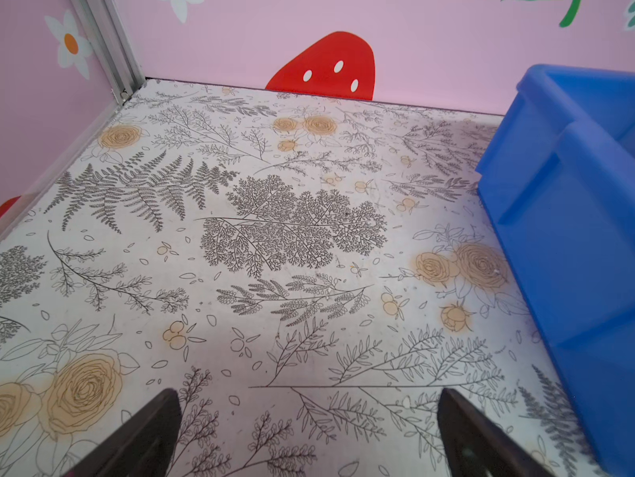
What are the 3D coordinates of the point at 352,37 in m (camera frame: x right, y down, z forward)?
(0.044, -0.240, 0.355)

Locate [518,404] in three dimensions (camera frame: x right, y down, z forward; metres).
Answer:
(0.120, 0.093, 0.158)

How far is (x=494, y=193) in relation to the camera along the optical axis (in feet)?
0.79

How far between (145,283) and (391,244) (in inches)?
7.45

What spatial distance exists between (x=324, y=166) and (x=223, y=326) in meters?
0.18

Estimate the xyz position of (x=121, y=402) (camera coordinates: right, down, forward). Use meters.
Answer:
(-0.109, 0.085, 0.142)

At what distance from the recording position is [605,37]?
344 mm

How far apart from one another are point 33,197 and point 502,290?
0.46m

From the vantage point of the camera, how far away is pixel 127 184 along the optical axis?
9.51 inches

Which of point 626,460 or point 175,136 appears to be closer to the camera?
point 626,460

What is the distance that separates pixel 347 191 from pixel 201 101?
0.22m

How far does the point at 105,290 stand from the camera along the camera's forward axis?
0.590 feet

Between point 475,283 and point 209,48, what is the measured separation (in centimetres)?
41.5

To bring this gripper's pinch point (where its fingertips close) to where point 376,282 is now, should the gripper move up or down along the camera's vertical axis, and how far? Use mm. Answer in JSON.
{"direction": "up", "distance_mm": 24}

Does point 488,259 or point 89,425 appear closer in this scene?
point 89,425

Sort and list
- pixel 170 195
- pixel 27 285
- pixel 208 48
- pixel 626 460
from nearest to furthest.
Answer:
1. pixel 626 460
2. pixel 27 285
3. pixel 170 195
4. pixel 208 48

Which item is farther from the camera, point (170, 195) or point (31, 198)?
point (31, 198)

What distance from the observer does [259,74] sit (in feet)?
1.28

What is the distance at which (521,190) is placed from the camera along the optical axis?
19.8cm

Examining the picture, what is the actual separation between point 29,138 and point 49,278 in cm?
19.0

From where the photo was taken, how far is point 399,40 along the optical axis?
1.164 feet

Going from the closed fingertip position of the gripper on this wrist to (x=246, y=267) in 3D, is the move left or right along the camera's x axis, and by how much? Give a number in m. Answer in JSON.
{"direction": "left", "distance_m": 0.051}

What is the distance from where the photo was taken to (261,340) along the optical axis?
168 millimetres

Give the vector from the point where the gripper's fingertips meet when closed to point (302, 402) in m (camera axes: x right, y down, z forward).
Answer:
(-0.006, 0.033, 0.058)

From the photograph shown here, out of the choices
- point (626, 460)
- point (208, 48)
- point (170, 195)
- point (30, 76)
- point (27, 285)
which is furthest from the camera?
point (208, 48)

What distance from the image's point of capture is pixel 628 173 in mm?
131

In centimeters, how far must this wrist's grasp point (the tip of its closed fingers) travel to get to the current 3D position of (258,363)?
7.8
